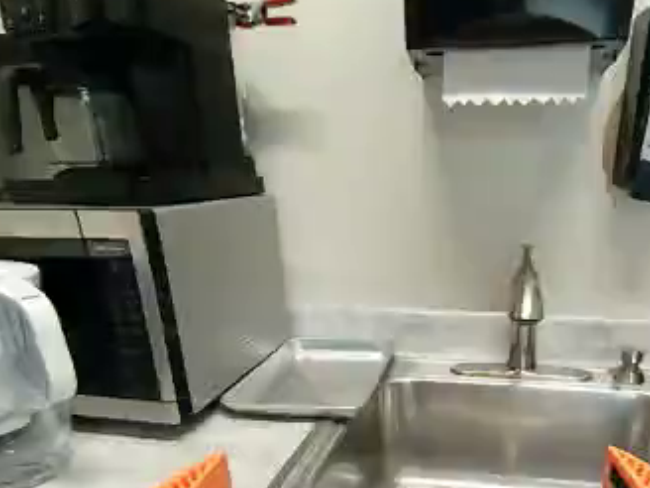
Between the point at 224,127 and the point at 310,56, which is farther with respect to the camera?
the point at 310,56

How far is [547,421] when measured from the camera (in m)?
0.739

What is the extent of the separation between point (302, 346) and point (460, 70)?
582mm

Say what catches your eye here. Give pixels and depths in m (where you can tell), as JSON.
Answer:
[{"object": "tray", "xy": [310, 379], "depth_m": 0.834}, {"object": "sink", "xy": [504, 473], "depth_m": 0.757}, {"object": "faucet", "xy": [526, 316]}]

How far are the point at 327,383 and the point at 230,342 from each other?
17.4 cm

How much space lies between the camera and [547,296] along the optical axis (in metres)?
0.869

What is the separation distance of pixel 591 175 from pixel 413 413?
0.535 m

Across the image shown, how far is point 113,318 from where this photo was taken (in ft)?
2.186

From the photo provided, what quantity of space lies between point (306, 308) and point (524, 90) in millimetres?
581

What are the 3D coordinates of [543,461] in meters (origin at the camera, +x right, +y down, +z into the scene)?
(0.386, 0.380, 0.737)

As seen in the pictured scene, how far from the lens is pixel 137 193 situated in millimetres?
694

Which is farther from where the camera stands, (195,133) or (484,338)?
(484,338)

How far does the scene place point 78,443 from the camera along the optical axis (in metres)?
0.700

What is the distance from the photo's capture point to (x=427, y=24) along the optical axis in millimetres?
690

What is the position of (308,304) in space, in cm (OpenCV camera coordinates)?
(-3.5, 13.1, 102.9)

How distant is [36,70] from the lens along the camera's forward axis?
792mm

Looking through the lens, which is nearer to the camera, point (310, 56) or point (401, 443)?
point (401, 443)

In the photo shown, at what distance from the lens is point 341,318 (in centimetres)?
99.4
